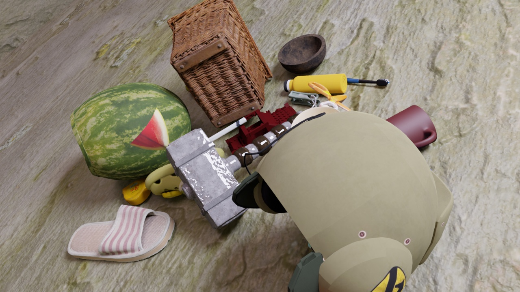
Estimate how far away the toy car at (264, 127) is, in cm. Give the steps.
Endpoints: (226, 143), (288, 104)
Actual size ≈ 16.0 cm
Size in the image = √((288 - 226)² + (143 - 104)²) = 73 px
Focal length ≈ 370 px
Depth = focal length · actual size / size in the image = 370 · 16.0 / 73 = 81.1 cm
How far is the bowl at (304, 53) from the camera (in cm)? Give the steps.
Endpoints: (278, 54), (325, 53)
Actual size ≈ 11.9 cm
Size in the image = √((325 - 278)² + (54 - 53)²) = 47 px
Depth = focal length · actual size / size in the image = 370 · 11.9 / 47 = 93.7 cm
